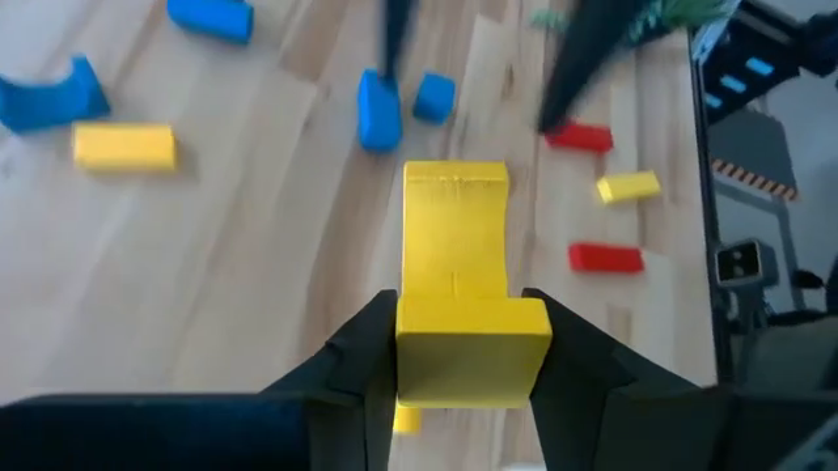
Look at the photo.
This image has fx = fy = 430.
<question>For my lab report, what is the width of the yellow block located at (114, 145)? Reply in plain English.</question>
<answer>Looks like 3.3 cm.</answer>
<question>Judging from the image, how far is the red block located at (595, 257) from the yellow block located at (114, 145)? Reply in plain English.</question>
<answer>40.5 cm or so.</answer>
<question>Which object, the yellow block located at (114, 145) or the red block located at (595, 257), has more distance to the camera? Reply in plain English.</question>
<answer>the red block</answer>
